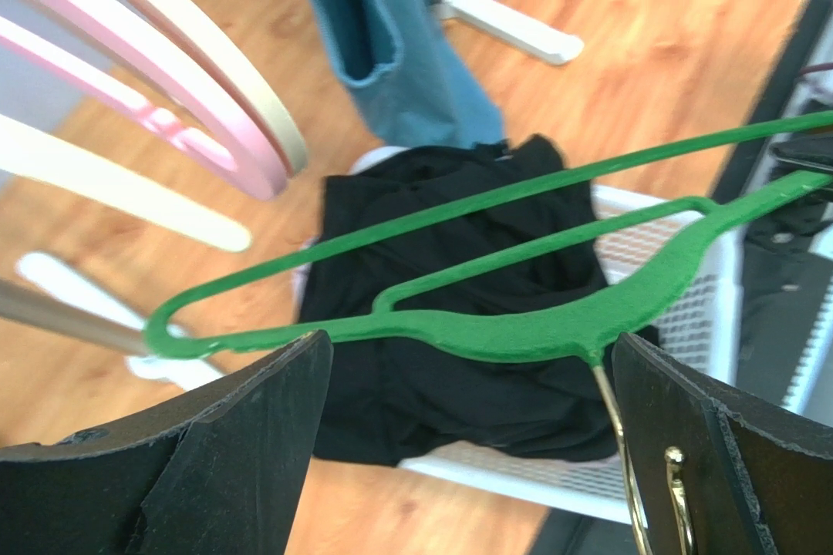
Query: Does the white basket at pixel (581,488) come after or before the image centre in a left-to-right scan?
Result: after
Query: To hide the part of the white basket at pixel (581,488), which half of the photo should you cover, the right or left?
Result: right
